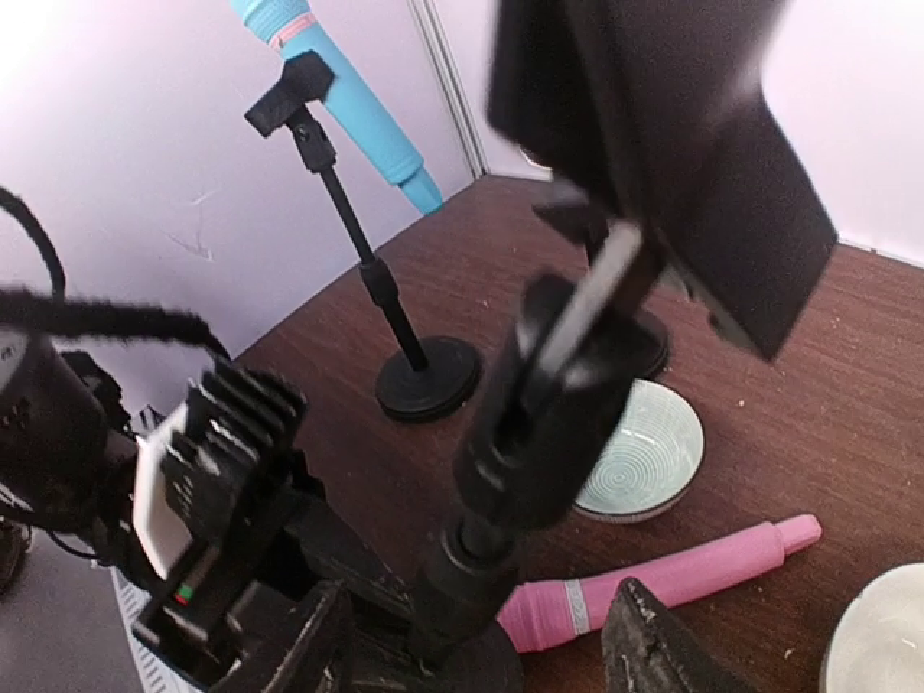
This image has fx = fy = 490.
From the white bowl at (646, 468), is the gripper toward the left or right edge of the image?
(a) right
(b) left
b

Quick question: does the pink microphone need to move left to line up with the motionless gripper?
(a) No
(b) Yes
b

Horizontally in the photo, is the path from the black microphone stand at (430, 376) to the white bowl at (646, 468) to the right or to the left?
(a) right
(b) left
a

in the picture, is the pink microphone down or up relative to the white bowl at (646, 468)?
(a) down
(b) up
a

